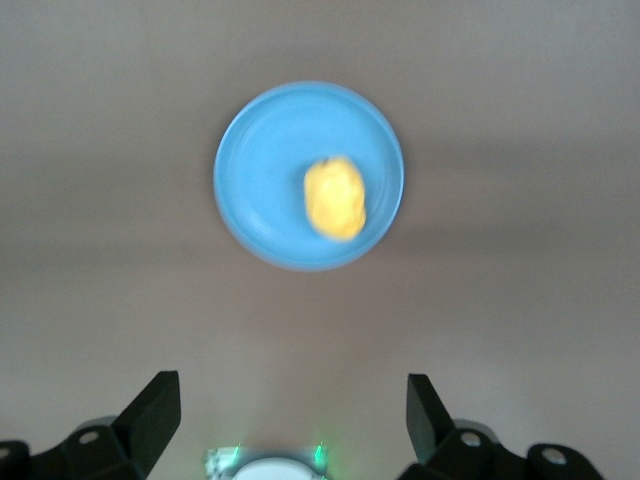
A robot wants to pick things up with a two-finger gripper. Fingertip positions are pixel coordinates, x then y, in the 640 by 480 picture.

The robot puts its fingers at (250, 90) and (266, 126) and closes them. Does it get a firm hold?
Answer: Yes

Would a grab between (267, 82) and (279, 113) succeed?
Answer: Yes

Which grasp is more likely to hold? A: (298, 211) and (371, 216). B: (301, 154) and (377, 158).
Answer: A

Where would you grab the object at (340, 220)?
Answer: [[296, 200], [372, 194]]

